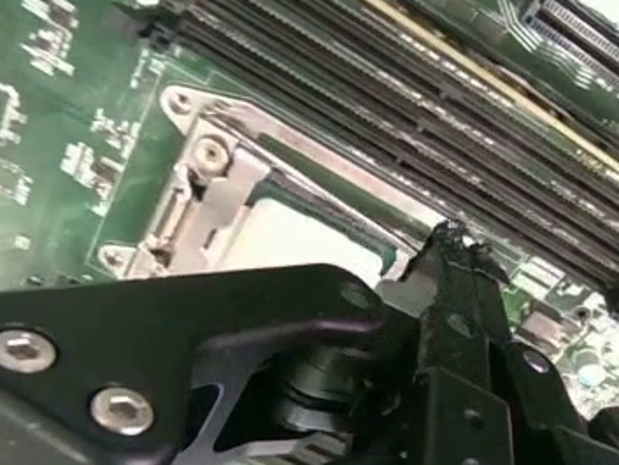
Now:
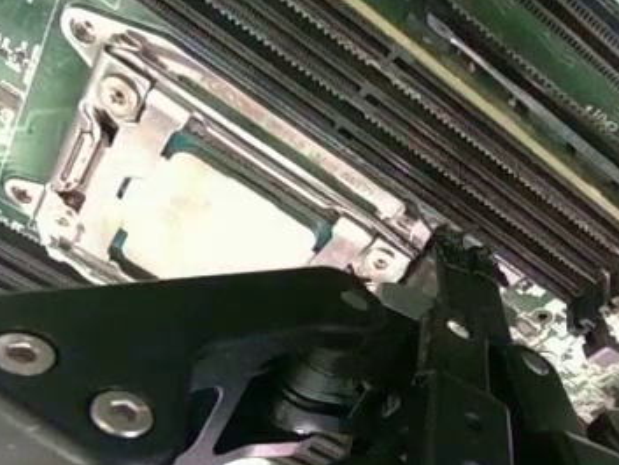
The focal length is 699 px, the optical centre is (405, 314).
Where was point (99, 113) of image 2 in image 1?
[190, 173]
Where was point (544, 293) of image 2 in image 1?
[582, 291]
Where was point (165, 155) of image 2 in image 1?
[248, 204]
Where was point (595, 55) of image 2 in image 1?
[610, 72]
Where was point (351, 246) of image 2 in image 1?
hidden
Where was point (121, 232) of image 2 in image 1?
hidden
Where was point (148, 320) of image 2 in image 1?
on the gripper
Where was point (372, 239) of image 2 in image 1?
hidden
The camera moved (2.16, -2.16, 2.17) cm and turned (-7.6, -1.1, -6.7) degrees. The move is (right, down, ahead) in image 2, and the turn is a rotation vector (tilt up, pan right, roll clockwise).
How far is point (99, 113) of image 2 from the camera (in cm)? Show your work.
Match in image 1: (190, 173)
Lens distortion: small
With the camera's turn undone = (190, 173) rotated by (7.6, 1.1, 6.7) degrees = (221, 50)
Disparity in x = 221 - 99 = 122 px
Pixels from centre = 221 - 405 = -184 px
Depth = (focal length × move right - pixels from centre × move ahead) / disparity = (699 × 2.16 - (-184) × 2.17) / 122 = (1509.84 - (-399.28)) / 122 = 1909.12 / 122 = 15.6 cm
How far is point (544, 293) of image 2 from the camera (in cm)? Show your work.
Match in image 1: (582, 291)
Lens distortion: small
With the camera's turn undone = (582, 291) rotated by (7.6, 1.1, 6.7) degrees = (605, 219)
Disparity in y = 219 - 293 = -74 px
Pixels from centre = 219 - 314 = -95 px
Depth = (focal length × move down - pixels from centre × move ahead) / disparity = (699 × (-2.16) - (-95) × 2.17) / (-74) = (-1509.84 - (-206.15)) / (-74) = -1303.69 / (-74) = 17.6 cm
